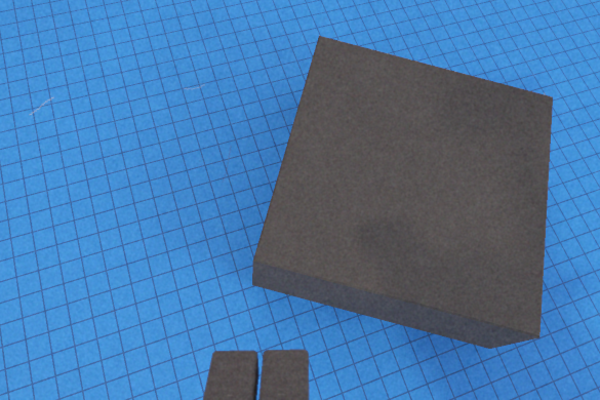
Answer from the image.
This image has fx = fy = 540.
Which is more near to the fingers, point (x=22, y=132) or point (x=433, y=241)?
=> Point (x=433, y=241)
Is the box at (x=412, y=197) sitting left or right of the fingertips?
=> Right
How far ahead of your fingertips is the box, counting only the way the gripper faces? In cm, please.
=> About 14.5 centimetres
